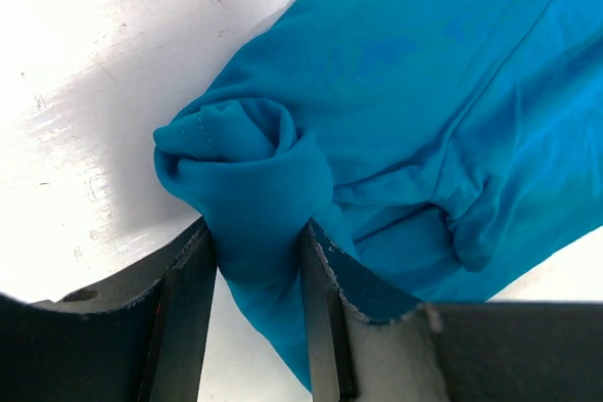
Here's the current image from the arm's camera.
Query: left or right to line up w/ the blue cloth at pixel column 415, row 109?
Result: The blue cloth at pixel column 415, row 109? right.
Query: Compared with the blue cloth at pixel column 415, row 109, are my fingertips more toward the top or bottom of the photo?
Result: The fingertips are nearer the bottom of the photo than the blue cloth at pixel column 415, row 109.
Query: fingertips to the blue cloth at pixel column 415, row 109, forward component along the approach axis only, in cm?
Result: About 4.8 centimetres.
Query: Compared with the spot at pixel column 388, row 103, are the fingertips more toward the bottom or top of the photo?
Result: The fingertips are nearer the bottom of the photo than the spot at pixel column 388, row 103.
